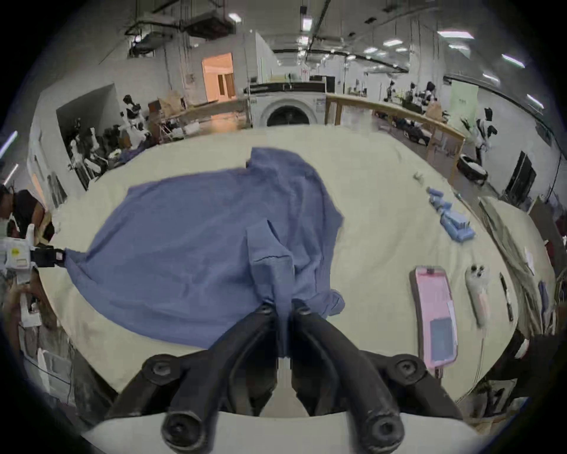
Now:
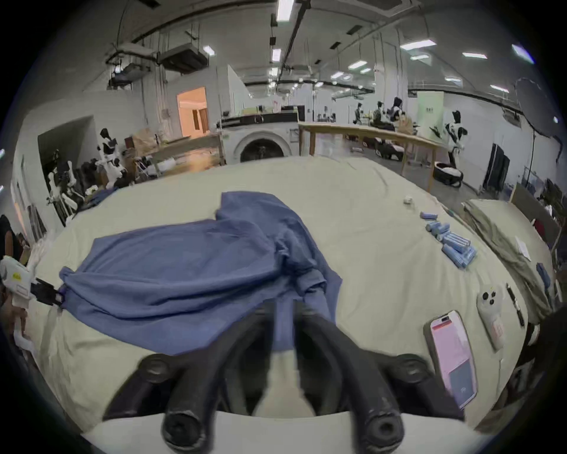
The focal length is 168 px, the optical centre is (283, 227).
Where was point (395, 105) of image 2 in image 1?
[428, 89]
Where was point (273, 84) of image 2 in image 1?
[303, 53]
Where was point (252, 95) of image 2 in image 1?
[281, 62]
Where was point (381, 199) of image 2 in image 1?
[393, 169]
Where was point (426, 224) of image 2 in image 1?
[430, 197]
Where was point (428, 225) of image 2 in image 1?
[431, 198]
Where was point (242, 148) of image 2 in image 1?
[269, 114]
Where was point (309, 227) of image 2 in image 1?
[325, 180]
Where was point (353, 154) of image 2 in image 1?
[380, 131]
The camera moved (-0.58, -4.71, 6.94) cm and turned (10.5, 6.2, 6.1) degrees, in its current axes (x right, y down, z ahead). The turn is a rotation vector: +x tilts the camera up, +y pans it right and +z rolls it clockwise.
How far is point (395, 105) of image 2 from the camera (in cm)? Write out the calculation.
Match in image 1: (428, 89)
Lens distortion: too large to triangulate
Depth ~ 258.0 cm
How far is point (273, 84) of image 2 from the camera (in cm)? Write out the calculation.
Match in image 1: (303, 53)
Lens distortion: too large to triangulate
Depth ~ 542.3 cm
